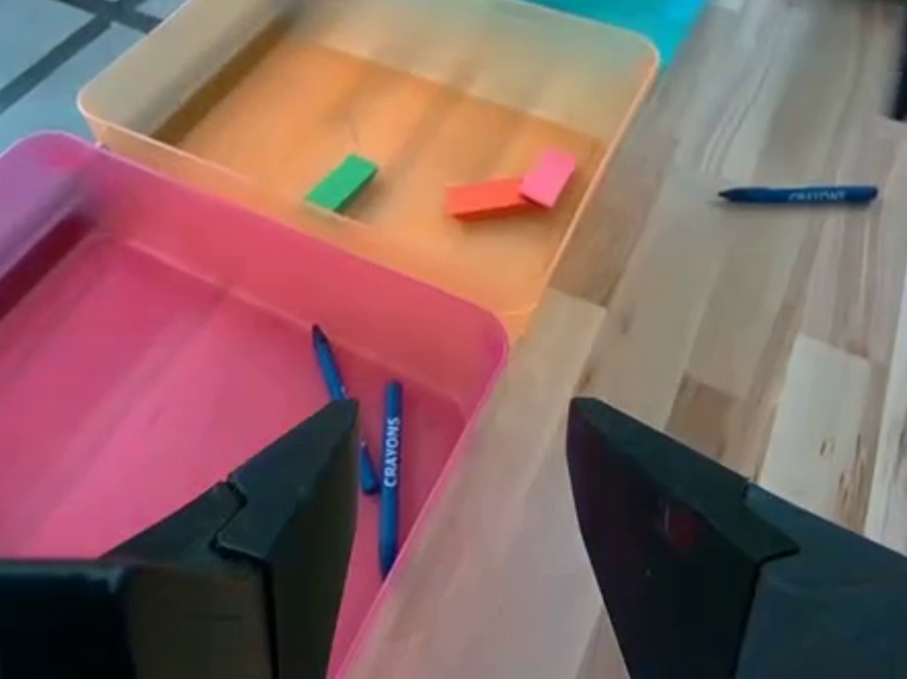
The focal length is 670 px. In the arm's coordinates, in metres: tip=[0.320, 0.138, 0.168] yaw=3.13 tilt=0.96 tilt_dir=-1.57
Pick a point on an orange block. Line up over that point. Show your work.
Orange block: pixel (489, 197)
Spot straight below the gripper: (453, 630)
Error right in the picture ≈ 0.026 m
Error up in the picture ≈ 0.214 m
Picture right, in the arm's axes = (cos(yaw), sin(yaw)) = (cos(3.13), sin(3.13)) = (-1.000, 0.012)
Picture up, in the arm's axes = (-sin(yaw), cos(yaw)) = (-0.012, -1.000)
Move = error right × picture right + error up × picture up = 0.026 × (-1.000, 0.012) + 0.214 × (-0.012, -1.000) = (-0.029, -0.214) m
Goal = tip + move = (0.320, 0.138) + (-0.029, -0.214) = (0.291, -0.076) m
Length of the move = √((-0.029)² + (-0.214)²) = 0.216 m
Lined up already (within 0.02 m)? 0.216 ≥ 0.02, so no
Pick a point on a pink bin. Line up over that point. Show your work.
Pink bin: pixel (56, 364)
Spot straight below the gripper: (453, 630)
Error right in the picture ≈ -0.189 m
Error up in the picture ≈ 0.117 m
Picture right, in the arm's axes = (cos(yaw), sin(yaw)) = (cos(3.13), sin(3.13)) = (-1.000, 0.012)
Picture up, in the arm's axes = (-sin(yaw), cos(yaw)) = (-0.012, -1.000)
Move = error right × picture right + error up × picture up = -0.189 × (-1.000, 0.012) + 0.117 × (-0.012, -1.000) = (0.188, -0.119) m
Goal = tip + move = (0.320, 0.138) + (0.188, -0.119) = (0.508, 0.019) m
Length of the move = √(0.188² + (-0.119)²) = 0.222 m
Lined up already (within 0.02 m)? 0.222 ≥ 0.02, so no
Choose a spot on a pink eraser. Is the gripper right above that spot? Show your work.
Pink eraser: pixel (548, 175)
Spot straight below the gripper: (453, 630)
Error right in the picture ≈ 0.059 m
Error up in the picture ≈ 0.228 m
Picture right, in the arm's axes = (cos(yaw), sin(yaw)) = (cos(3.13), sin(3.13)) = (-1.000, 0.012)
Picture up, in the arm's axes = (-sin(yaw), cos(yaw)) = (-0.012, -1.000)
Move = error right × picture right + error up × picture up = 0.059 × (-1.000, 0.012) + 0.228 × (-0.012, -1.000) = (-0.062, -0.227) m
Goal = tip + move = (0.320, 0.138) + (-0.062, -0.227) = (0.258, -0.089) m
Length of the move = √((-0.062)² + (-0.227)²) = 0.235 m
Lined up (within 0.02 m)? 0.235 ≥ 0.02, so no
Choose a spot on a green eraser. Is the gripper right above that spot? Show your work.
Green eraser: pixel (349, 177)
Spot straight below the gripper: (453, 630)
Error right in the picture ≈ -0.052 m
Error up in the picture ≈ 0.230 m
Picture right, in the arm's axes = (cos(yaw), sin(yaw)) = (cos(3.13), sin(3.13)) = (-1.000, 0.012)
Picture up, in the arm's axes = (-sin(yaw), cos(yaw)) = (-0.012, -1.000)
Move = error right × picture right + error up × picture up = -0.052 × (-1.000, 0.012) + 0.230 × (-0.012, -1.000) = (0.049, -0.231) m
Goal = tip + move = (0.320, 0.138) + (0.049, -0.231) = (0.369, -0.093) m
Length of the move = √(0.049² + (-0.231)²) = 0.236 m
Lined up (within 0.02 m)? 0.236 ≥ 0.02, so no
